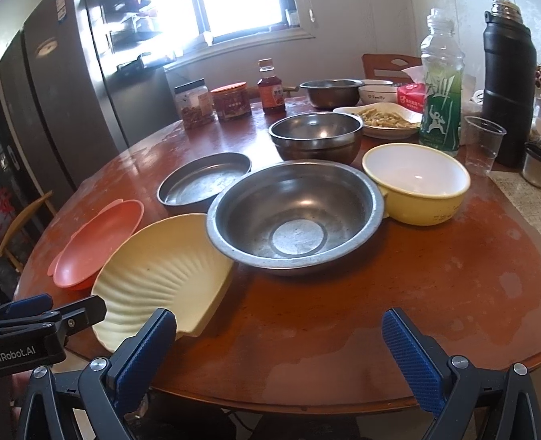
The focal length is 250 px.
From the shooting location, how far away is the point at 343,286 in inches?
6.92

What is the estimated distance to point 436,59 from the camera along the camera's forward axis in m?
0.223

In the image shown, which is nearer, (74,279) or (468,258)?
(468,258)

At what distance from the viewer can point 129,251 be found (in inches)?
8.89

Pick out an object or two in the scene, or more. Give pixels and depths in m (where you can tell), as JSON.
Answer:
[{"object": "wide steel bowl", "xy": [295, 213], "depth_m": 0.252}, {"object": "fridge", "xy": [53, 97]}, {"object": "green bottle", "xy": [441, 85], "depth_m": 0.239}, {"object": "food dish", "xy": [381, 119], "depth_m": 0.406}]

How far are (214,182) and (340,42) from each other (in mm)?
1322

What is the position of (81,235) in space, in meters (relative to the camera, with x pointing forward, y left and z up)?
(0.279, 0.273, -0.016)

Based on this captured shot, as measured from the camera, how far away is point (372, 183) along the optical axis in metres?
0.200

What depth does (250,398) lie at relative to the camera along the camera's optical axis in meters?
0.122

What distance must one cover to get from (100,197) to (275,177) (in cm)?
40.2

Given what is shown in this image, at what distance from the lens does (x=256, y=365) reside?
0.461 ft

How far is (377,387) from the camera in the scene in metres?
0.112

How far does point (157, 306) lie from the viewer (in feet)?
0.611

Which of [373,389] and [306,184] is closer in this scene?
[373,389]

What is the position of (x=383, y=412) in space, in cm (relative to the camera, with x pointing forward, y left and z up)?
(10.5, -6.9, -11.7)

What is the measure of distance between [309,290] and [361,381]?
0.080 metres

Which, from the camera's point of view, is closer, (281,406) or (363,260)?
(281,406)

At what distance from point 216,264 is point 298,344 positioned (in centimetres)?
9.9
